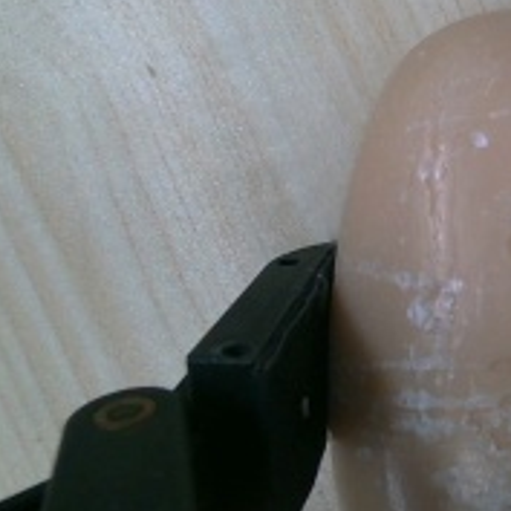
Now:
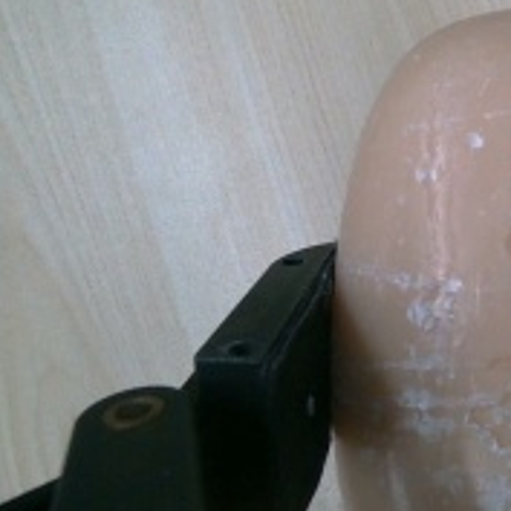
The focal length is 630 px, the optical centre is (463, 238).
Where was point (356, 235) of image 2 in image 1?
moved
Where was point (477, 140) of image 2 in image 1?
moved
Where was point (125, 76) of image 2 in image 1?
out of view
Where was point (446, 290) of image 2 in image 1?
moved
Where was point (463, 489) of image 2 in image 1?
moved
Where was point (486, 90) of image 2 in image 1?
moved
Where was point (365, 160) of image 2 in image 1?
moved
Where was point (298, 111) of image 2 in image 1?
out of view
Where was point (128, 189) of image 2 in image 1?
out of view
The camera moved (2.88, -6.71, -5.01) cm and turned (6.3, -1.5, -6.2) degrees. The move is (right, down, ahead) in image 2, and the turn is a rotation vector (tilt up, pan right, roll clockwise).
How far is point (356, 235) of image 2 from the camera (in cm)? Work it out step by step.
In image 1: it moved, so can't triangulate
Depth: about 8.1 cm
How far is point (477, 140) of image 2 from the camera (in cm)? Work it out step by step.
In image 1: it moved, so can't triangulate
Depth: about 7.5 cm
